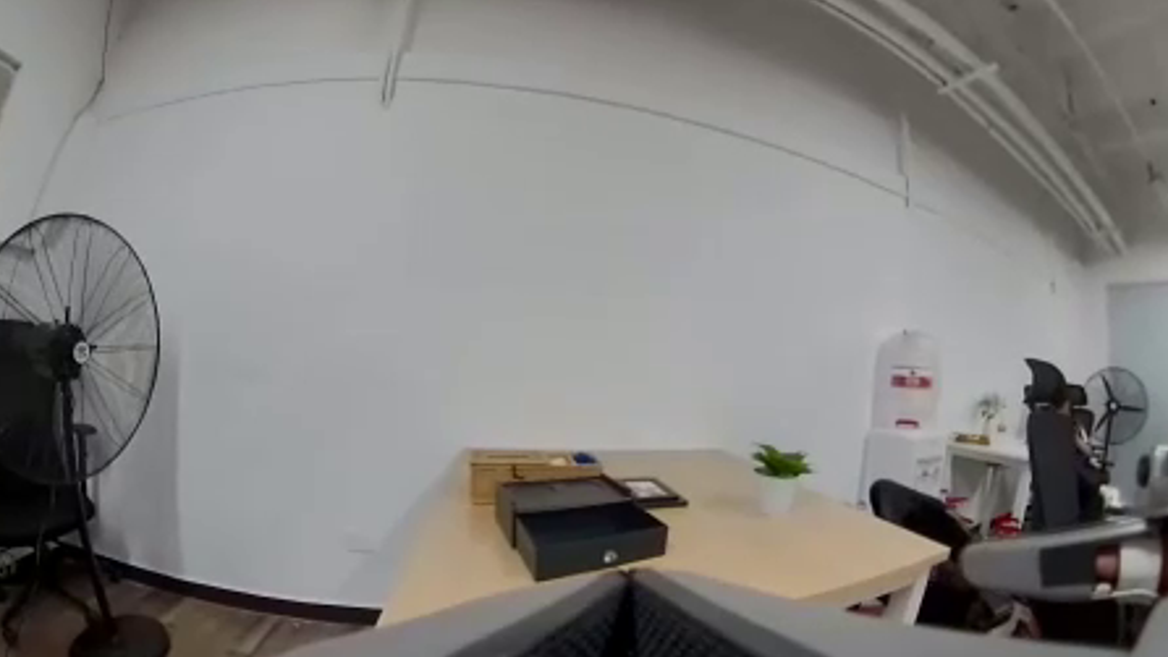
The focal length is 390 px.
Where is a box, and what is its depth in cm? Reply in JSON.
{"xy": [493, 469], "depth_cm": 82.6}
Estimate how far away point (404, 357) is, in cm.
126.9
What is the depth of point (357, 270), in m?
1.21
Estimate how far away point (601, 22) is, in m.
1.35
